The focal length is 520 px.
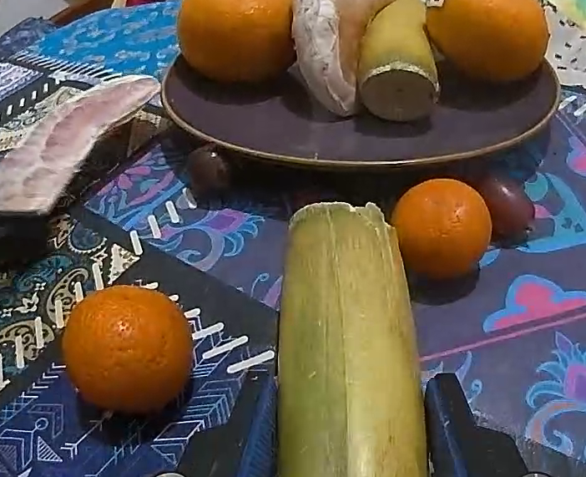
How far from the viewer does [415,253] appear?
157 mm

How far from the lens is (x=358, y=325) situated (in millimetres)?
115

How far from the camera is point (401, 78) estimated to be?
0.203 meters

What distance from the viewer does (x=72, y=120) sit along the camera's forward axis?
0.701ft

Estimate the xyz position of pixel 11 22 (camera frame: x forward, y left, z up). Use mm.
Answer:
(1155, 769, 581)

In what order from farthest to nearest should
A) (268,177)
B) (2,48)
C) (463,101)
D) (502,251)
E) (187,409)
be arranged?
(2,48) → (463,101) → (268,177) → (502,251) → (187,409)

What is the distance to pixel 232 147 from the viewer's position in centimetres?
19.0

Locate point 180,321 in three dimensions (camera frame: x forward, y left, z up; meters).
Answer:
(0.135, 0.030, -0.022)

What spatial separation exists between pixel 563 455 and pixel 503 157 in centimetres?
13.3

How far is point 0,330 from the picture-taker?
165mm

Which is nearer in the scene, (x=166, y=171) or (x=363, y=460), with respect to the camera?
(x=363, y=460)

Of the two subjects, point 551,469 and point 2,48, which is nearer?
point 551,469

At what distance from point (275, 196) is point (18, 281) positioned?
0.109m

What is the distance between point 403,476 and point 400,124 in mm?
164

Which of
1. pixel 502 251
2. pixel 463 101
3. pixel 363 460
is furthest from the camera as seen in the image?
pixel 463 101

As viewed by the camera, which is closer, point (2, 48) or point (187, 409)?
point (187, 409)

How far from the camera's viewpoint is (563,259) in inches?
6.60

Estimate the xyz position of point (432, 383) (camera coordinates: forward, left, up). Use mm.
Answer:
(107, -30, -32)

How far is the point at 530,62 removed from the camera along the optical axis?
219 mm

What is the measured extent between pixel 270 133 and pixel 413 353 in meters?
0.134

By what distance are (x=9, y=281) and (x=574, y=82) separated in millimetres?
293

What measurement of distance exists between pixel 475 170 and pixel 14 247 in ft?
0.583

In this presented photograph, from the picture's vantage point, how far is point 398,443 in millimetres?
98
